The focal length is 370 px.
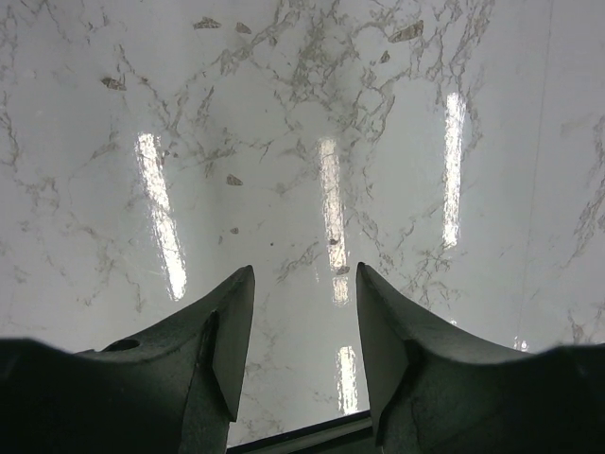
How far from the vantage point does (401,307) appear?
10.0 centimetres

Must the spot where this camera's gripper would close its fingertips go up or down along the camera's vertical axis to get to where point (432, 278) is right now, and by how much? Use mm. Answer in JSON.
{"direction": "down", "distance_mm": 22}

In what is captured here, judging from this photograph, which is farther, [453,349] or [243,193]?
[243,193]

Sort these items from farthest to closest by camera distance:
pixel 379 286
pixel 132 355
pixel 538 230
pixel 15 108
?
1. pixel 538 230
2. pixel 15 108
3. pixel 379 286
4. pixel 132 355

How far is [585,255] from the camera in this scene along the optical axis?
33.7 centimetres

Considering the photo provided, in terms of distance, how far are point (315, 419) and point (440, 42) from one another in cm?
30.8

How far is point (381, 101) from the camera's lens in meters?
0.25

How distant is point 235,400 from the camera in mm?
113

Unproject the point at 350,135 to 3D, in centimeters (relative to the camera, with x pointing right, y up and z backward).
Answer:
(2.9, 6.2, -25.0)

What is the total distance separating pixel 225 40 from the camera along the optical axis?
0.707 feet

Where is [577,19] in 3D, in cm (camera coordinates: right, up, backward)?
(19.5, 15.2, -26.7)

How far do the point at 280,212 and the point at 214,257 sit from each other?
54 millimetres

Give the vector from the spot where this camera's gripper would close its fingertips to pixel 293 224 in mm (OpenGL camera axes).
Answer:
(-8, 21, -109)

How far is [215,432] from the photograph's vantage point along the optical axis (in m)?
0.09

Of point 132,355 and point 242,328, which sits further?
point 242,328

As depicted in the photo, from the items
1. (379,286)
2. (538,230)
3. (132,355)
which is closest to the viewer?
(132,355)

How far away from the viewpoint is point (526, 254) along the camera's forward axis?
0.32 metres

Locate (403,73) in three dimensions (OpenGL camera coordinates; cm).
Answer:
(6.4, 10.4, -24.7)

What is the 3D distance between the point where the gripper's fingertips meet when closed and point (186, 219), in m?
0.12

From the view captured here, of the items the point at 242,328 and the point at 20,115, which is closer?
the point at 242,328

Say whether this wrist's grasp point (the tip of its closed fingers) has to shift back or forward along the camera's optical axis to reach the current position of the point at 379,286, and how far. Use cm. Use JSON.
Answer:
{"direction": "back", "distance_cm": 2.9}

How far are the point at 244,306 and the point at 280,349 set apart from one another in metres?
0.17

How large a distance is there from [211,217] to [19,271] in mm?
119

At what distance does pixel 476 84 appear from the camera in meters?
0.26

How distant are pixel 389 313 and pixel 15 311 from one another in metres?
0.25

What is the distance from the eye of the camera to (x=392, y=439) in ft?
0.29

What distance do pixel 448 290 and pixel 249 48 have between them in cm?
23.8
